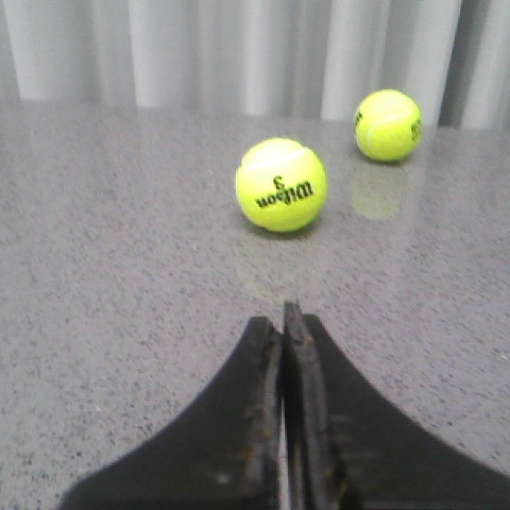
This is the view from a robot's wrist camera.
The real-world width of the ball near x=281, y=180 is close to 6 centimeters.
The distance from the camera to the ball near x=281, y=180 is 36 centimeters.
